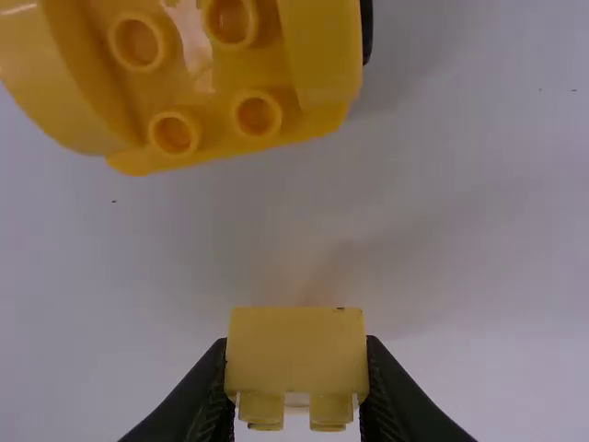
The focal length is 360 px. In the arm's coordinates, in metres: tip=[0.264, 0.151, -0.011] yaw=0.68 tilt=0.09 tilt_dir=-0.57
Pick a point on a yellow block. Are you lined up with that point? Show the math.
Yellow block: at (150, 85)
Where the gripper would land: (298, 357)
Offset right in the image ≈ -0.025 m
Offset up in the image ≈ 0.068 m
Image right, in the arm's axes = (cos(yaw), sin(yaw)) = (cos(0.68), sin(0.68)) = (0.778, 0.629)
Image up, in the arm's axes = (-sin(yaw), cos(yaw)) = (-0.629, 0.778)
Move = offset right · image right + offset up · image up = -0.025 · (0.778, 0.629) + 0.068 · (-0.629, 0.778) = (-0.062, 0.037) m
New position = tip + move = (0.264, 0.151) + (-0.062, 0.037) = (0.202, 0.188) m
Length of the move = √((-0.062)² + 0.037²) = 0.072 m
Lined up (within 0.02 m)? 0.072 ≥ 0.02, so no
